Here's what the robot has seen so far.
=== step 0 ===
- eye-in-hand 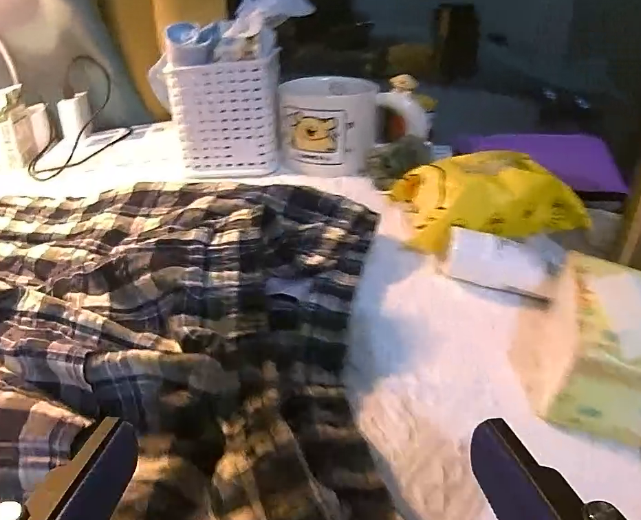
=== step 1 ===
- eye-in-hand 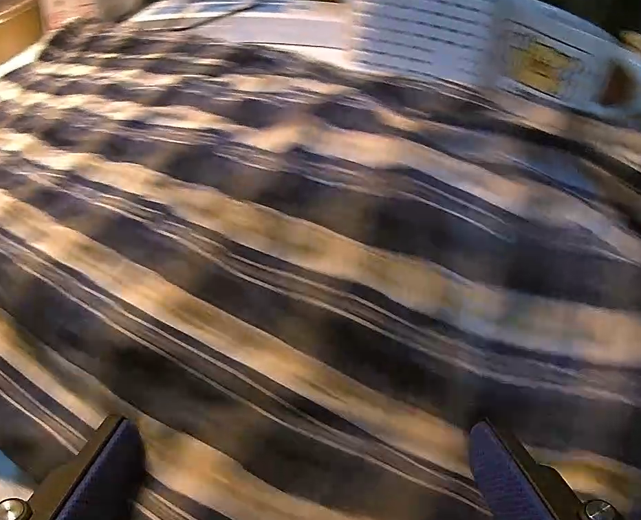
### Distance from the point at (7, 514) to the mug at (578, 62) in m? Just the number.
0.349

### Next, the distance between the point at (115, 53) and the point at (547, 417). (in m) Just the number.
0.360

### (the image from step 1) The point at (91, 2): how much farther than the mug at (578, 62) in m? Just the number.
0.065

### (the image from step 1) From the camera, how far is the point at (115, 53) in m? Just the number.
0.283

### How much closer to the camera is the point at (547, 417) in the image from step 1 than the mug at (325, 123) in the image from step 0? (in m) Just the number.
0.257

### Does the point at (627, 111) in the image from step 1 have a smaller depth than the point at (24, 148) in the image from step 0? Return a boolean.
True

